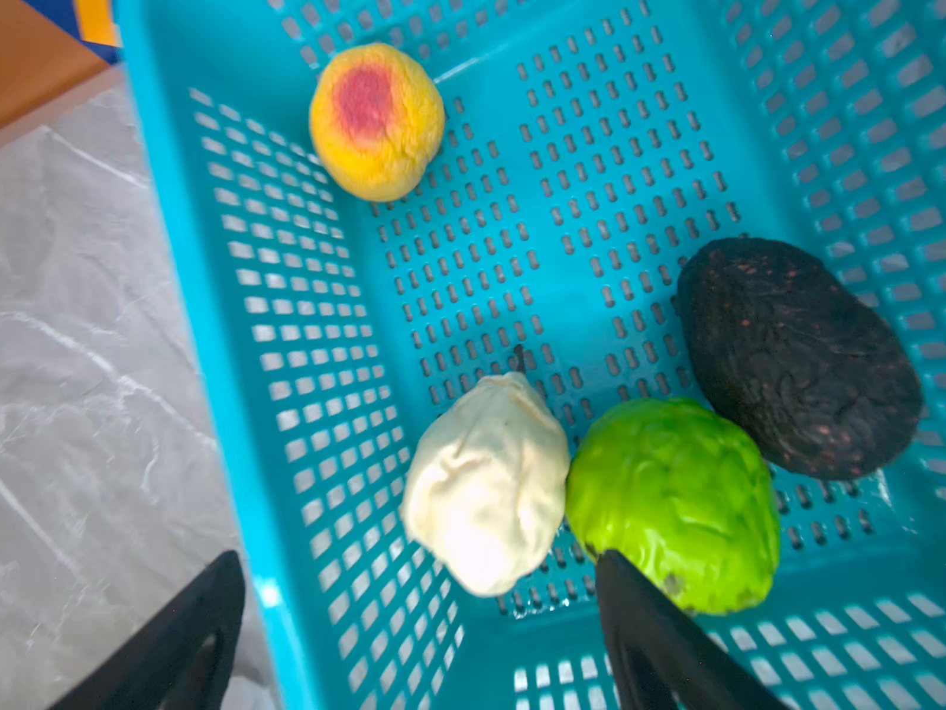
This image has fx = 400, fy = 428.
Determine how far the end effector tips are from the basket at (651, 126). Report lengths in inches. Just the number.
8.5
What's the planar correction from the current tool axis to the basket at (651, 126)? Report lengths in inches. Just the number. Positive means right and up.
4.4, 3.6
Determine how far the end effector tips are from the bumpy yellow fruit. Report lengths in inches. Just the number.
6.7
